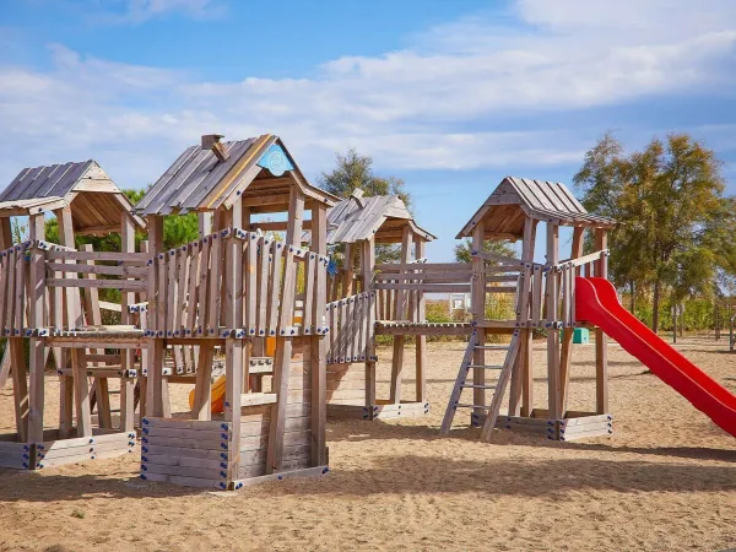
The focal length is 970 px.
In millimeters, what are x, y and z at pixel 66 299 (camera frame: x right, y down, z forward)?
(-3697, 294, 11875)

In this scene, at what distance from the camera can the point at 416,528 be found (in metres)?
8.04

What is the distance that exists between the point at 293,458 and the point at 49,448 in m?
3.14

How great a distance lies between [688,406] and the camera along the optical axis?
17.4 metres

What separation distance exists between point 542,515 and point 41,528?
4260 millimetres

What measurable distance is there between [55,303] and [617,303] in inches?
315

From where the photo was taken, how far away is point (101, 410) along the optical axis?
1332 cm

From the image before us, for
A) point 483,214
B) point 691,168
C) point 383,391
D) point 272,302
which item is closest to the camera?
point 272,302

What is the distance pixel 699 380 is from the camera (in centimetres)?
1362

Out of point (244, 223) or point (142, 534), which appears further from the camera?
point (244, 223)

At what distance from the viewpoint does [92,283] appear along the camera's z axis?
11.6 metres

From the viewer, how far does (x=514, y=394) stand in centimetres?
1480

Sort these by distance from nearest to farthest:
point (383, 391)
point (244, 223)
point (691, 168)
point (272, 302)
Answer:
point (272, 302) < point (244, 223) < point (383, 391) < point (691, 168)

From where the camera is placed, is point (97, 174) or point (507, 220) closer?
point (97, 174)

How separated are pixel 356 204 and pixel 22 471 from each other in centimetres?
799

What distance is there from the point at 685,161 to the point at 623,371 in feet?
24.0

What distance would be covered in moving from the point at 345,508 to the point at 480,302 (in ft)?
21.5

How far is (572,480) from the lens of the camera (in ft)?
33.3

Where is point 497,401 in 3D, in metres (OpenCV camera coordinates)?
(1.85, 1.80, 13.83)

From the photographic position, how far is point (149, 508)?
28.7ft

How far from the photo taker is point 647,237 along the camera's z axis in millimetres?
28203

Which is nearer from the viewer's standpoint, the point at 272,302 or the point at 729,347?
the point at 272,302

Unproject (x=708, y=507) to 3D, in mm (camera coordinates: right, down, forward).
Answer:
(3132, 2127, 8898)
